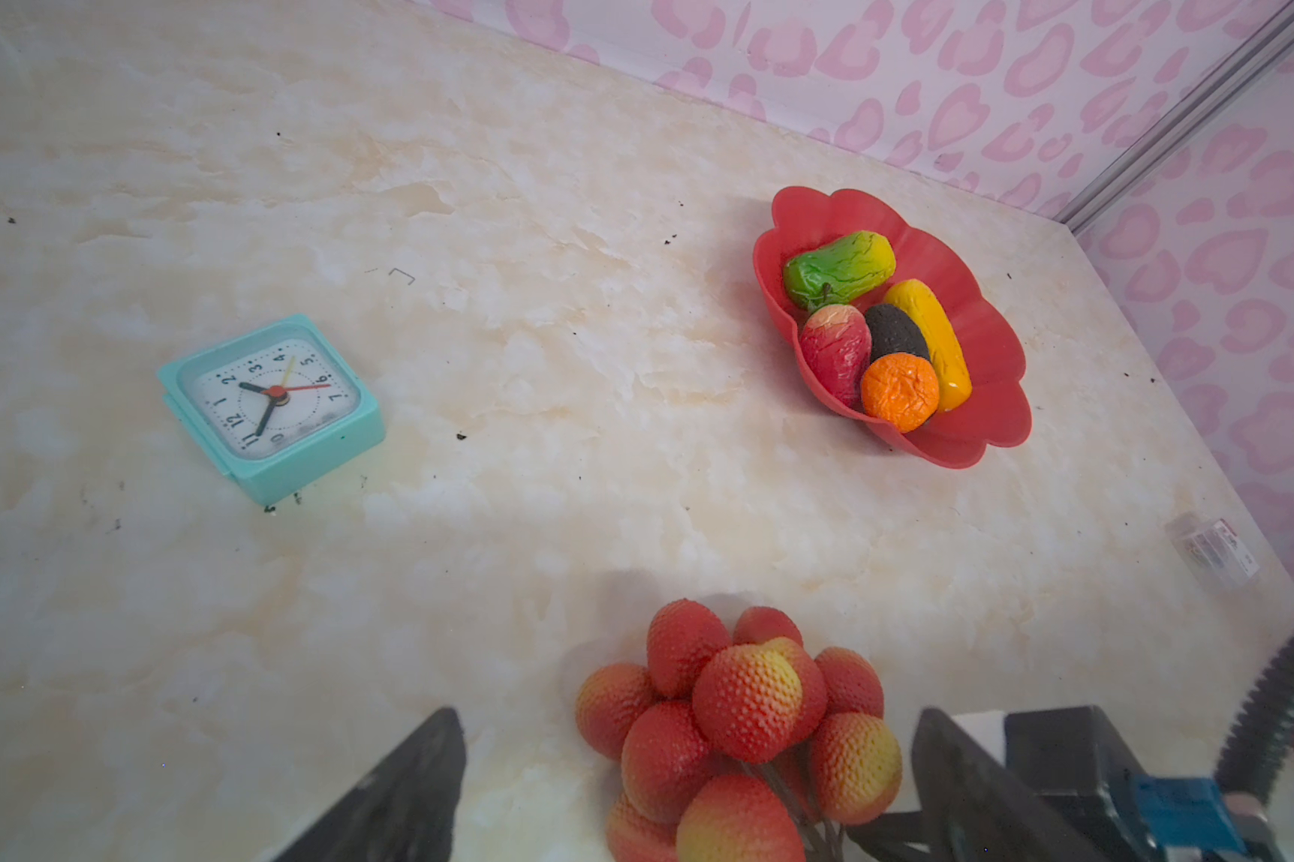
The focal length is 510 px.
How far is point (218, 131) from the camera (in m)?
0.301
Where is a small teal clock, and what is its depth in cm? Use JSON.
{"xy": [279, 410], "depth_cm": 21.8}
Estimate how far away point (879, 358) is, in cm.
37.9
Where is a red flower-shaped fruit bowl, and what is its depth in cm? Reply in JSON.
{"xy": [815, 217], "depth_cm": 42.5}
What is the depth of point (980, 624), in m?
0.346
